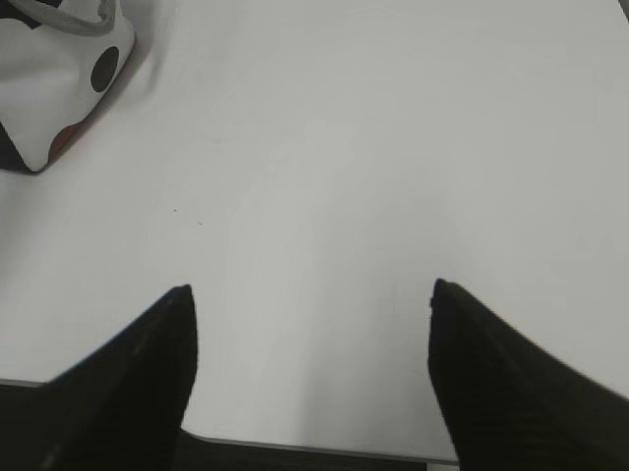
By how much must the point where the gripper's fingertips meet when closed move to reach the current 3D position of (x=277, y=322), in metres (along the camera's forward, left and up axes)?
(0.239, 0.028, -0.053)

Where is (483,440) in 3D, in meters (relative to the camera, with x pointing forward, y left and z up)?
(0.089, -0.031, -0.041)

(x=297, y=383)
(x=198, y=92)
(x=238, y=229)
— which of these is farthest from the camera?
(x=198, y=92)

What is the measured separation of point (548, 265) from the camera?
37.6cm

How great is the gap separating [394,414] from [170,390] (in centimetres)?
25.2

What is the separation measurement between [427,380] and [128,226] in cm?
27.3

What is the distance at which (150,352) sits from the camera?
0.089m

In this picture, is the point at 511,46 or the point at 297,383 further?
the point at 511,46

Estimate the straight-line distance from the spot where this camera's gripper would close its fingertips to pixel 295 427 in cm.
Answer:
22.8

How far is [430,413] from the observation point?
31.9 cm

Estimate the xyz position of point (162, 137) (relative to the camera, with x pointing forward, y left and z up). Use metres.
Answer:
(0.475, 0.151, 0.078)

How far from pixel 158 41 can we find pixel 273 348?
15.77 inches

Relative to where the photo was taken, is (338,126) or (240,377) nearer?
(240,377)

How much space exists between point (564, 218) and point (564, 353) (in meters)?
0.118

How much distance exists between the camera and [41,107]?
42.6cm

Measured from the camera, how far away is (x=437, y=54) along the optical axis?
0.528 m

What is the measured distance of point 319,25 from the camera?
1.871 feet

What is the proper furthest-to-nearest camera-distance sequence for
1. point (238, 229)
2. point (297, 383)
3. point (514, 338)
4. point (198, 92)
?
point (198, 92)
point (238, 229)
point (297, 383)
point (514, 338)

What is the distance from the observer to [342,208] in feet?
1.366

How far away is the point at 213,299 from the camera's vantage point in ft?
1.225

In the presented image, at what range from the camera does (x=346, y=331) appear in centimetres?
35.4

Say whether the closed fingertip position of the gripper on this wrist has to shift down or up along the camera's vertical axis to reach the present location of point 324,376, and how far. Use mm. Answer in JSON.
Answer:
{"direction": "down", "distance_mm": 85}

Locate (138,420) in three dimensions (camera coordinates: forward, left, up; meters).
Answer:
(0.084, 0.031, -0.035)

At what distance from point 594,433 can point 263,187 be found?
385 mm

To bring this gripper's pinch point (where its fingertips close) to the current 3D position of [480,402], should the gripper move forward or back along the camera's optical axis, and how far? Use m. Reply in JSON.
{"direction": "back", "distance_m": 0.030}

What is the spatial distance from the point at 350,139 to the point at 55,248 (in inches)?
10.87

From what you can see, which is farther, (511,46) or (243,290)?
(511,46)
